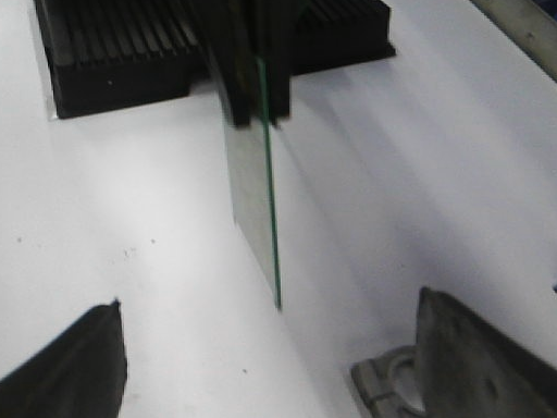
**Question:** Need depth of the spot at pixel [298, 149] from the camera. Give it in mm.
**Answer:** About 370 millimetres

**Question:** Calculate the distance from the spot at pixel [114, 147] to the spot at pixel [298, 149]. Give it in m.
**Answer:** About 0.124 metres

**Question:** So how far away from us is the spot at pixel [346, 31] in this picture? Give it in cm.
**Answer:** About 41.1 centimetres

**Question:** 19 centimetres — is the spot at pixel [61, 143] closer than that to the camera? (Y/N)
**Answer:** N

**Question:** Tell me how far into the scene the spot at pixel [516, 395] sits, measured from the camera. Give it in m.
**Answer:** About 0.077 metres

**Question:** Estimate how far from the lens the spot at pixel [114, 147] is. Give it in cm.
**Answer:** About 35.4 centimetres

